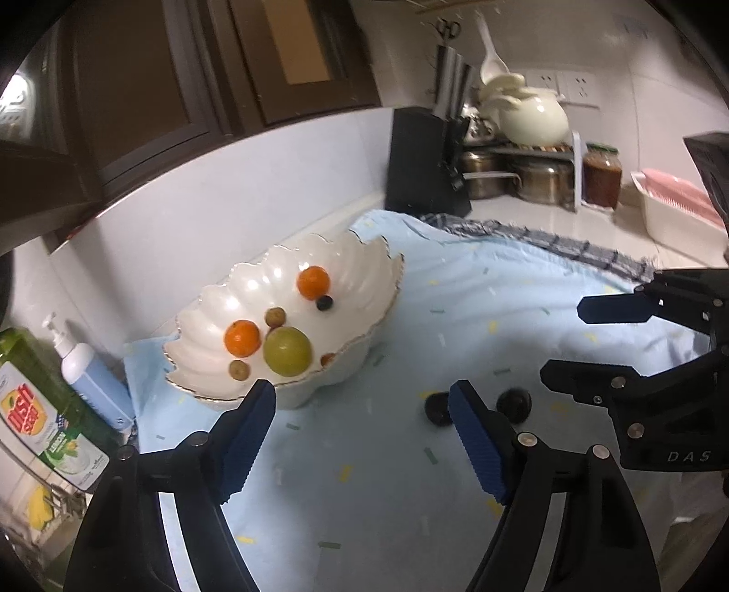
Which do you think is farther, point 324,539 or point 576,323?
point 576,323

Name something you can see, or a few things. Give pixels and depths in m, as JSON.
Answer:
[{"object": "green fruit", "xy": [287, 352], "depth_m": 0.251}, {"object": "white scalloped bowl", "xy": [365, 264], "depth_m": 0.344}]

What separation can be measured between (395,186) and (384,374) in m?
0.406

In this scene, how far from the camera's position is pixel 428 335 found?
0.276m

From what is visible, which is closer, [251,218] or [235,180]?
[235,180]

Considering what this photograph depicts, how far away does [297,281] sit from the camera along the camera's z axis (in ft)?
1.194

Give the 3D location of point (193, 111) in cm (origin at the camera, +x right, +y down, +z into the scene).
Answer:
(-32.2, -38.1, 36.4)

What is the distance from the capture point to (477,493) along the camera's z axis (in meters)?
0.145

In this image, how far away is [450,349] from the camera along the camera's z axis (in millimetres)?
254

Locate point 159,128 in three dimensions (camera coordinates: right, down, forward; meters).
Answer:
(-0.373, -0.335, 0.333)

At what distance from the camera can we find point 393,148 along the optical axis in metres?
0.459

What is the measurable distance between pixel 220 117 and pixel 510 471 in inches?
24.26

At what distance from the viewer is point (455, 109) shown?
36.9 centimetres

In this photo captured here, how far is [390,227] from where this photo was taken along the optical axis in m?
0.484

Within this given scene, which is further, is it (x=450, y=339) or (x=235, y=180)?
(x=235, y=180)

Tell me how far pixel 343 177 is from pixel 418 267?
0.847ft

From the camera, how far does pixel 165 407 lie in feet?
0.900

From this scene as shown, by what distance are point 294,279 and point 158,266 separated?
0.661 feet
